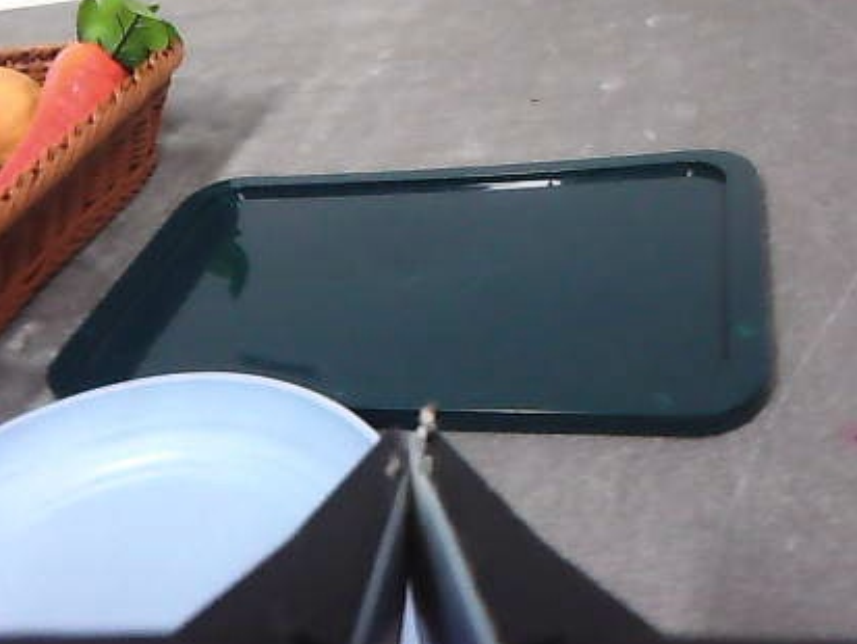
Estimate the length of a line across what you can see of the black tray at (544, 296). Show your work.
True size ≈ 26.7 cm
Opposite edges: (108, 292), (766, 292)
Size in the image = 766 - 108 = 658 px
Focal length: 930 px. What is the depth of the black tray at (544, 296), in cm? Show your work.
Depth = focal length · true size / size in the image = 930 · 26.7 / 658 = 37.7 cm
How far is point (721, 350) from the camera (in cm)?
30.4
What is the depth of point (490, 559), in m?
0.092
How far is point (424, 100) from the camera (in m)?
0.519
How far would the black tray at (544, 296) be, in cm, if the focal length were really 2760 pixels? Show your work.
Depth = focal length · true size / size in the image = 2760 · 26.7 / 658 = 112.0 cm
